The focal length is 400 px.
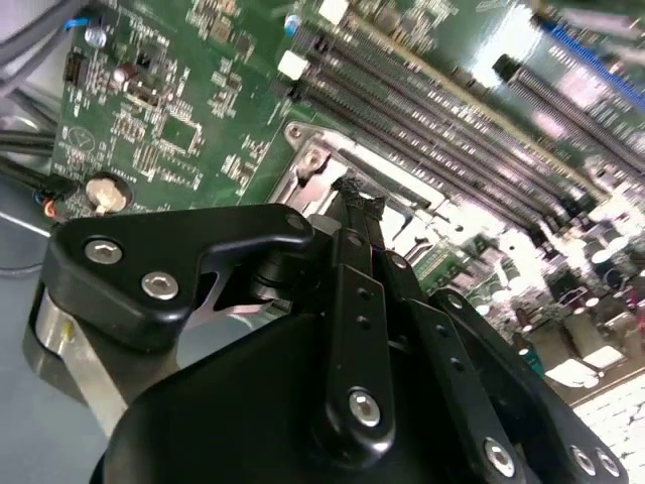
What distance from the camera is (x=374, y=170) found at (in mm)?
183

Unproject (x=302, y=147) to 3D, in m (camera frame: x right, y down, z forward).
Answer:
(-0.008, -0.041, 0.177)

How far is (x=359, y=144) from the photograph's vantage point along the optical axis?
0.177m

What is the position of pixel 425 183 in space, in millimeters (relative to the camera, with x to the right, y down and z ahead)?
(49, -26, 186)

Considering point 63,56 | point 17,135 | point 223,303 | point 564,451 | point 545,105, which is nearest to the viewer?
point 564,451

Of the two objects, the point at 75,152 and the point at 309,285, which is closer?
the point at 309,285

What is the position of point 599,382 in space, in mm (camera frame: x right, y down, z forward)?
(154, 79, 219)

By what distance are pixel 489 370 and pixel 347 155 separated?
11.1 centimetres

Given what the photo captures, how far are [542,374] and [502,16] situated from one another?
0.675 feet

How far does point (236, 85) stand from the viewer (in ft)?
0.548

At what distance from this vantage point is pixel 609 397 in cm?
21.2

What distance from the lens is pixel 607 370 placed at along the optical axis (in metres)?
0.218

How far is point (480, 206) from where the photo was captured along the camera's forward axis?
0.192 metres

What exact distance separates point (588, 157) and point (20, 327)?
0.265 metres

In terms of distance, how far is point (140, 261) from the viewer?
75 mm

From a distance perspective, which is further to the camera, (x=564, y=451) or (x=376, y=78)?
(x=376, y=78)

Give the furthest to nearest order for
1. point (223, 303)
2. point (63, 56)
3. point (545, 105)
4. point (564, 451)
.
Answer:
point (63, 56)
point (545, 105)
point (223, 303)
point (564, 451)

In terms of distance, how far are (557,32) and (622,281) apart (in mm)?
126

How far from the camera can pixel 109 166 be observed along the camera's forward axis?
0.643 ft

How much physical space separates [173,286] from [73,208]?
0.582ft

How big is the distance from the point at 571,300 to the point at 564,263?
0.020m

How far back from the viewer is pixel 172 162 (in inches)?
7.54

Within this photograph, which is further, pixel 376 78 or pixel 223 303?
pixel 376 78
